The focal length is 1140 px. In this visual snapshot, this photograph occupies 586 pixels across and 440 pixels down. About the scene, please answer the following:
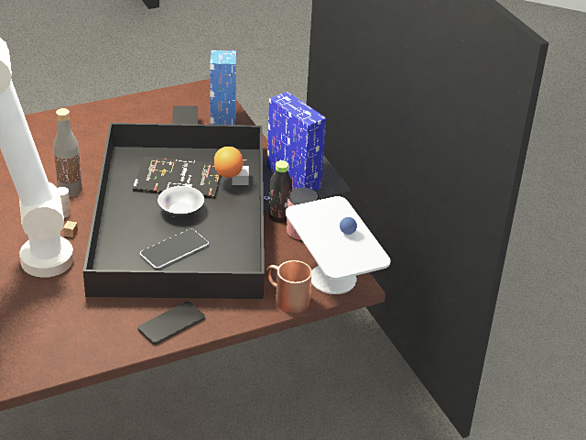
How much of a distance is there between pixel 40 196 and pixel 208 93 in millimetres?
887

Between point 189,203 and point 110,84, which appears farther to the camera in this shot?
point 110,84

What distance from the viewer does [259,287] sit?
2.561 meters

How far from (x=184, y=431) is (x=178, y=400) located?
11.6 centimetres

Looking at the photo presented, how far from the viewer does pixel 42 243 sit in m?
2.575

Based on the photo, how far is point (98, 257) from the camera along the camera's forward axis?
2670mm

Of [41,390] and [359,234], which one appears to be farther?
[359,234]

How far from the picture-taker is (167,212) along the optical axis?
9.080 ft

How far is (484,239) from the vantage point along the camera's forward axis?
274.4 cm

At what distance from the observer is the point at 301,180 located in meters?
2.879

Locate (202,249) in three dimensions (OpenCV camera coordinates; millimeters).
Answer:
(-214, 71, 2708)

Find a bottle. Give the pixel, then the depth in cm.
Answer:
(279, 192), 275.1 cm

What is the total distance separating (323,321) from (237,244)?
78.2 centimetres

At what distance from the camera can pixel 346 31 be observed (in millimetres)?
3179

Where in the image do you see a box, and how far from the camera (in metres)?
(222,87), 3.022 metres

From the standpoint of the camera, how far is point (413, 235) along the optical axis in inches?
121.53

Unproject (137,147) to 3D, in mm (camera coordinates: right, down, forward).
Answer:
(-413, -194, 3034)

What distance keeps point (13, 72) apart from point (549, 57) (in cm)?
219.6

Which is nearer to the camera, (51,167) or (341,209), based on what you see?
(341,209)
